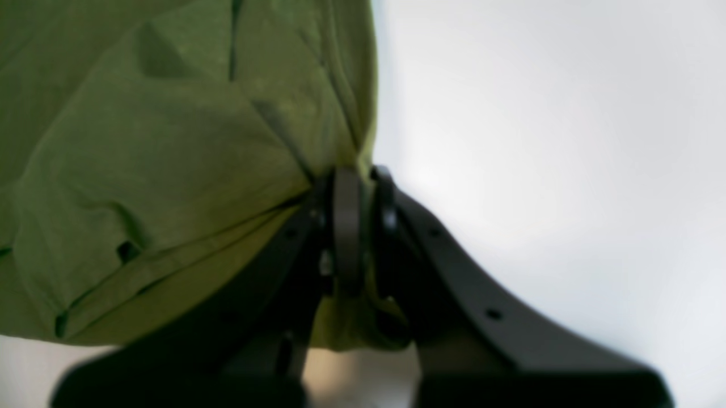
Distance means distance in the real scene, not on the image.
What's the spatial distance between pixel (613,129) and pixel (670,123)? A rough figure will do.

14 mm

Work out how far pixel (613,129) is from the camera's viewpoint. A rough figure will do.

97 mm

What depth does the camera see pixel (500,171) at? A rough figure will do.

108 mm

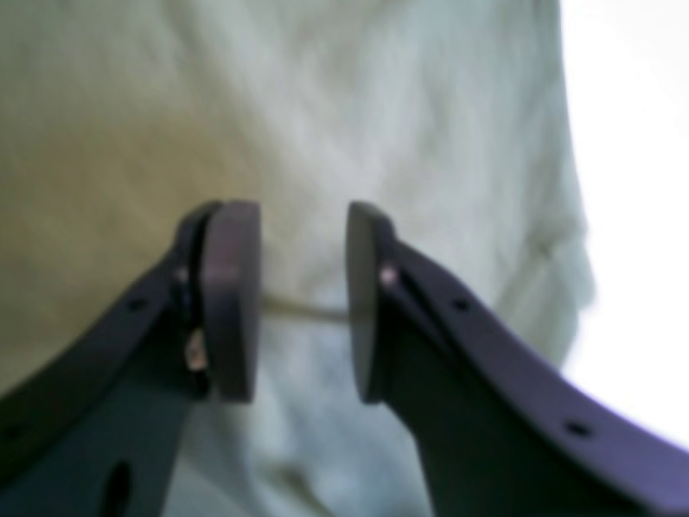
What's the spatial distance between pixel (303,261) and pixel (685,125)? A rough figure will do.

142 mm

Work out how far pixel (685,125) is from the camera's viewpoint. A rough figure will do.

176 mm

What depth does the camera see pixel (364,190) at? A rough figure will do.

152 mm

